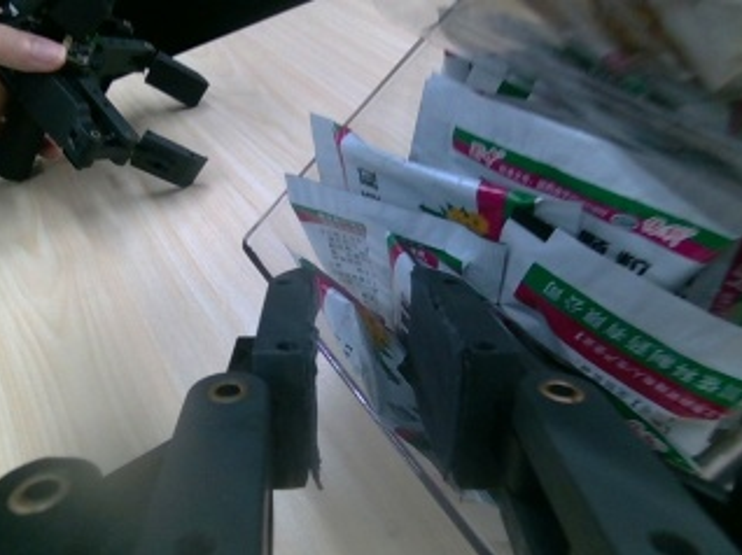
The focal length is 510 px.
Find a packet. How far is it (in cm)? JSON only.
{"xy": [661, 227], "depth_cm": 10.1}
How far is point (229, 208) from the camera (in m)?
0.298
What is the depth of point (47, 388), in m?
0.236
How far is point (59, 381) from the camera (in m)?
0.237
